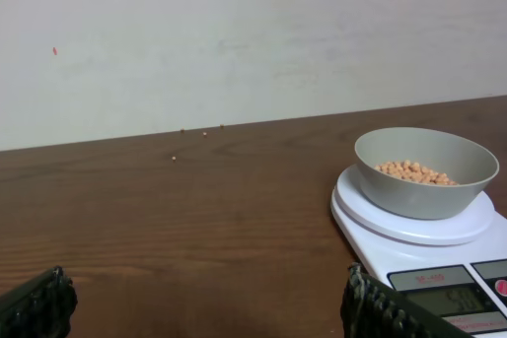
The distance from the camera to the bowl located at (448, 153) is 33.0 centimetres.
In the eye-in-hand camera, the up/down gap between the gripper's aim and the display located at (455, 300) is 12.0 centimetres down.
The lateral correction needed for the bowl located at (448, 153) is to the right.
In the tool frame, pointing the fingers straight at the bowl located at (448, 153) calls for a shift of 24.7 centimetres right and 5.0 centimetres down.
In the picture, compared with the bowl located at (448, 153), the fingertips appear lower.
